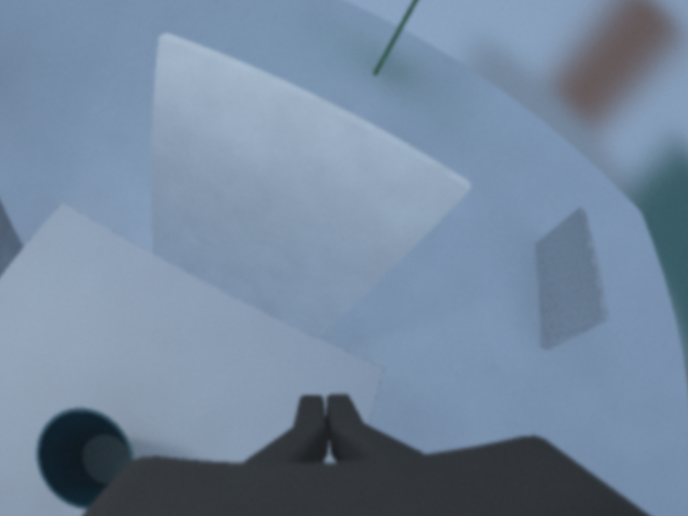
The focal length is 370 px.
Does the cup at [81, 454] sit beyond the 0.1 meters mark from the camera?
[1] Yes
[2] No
[1]
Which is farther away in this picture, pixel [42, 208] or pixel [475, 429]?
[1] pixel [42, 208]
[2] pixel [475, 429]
[2]
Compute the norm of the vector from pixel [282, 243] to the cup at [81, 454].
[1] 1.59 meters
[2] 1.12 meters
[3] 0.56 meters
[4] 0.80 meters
[3]
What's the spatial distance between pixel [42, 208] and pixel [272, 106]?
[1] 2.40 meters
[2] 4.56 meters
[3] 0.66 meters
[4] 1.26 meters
[4]
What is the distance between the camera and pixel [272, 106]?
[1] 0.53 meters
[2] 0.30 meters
[1]
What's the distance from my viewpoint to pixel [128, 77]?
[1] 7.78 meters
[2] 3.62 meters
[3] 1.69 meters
[3]
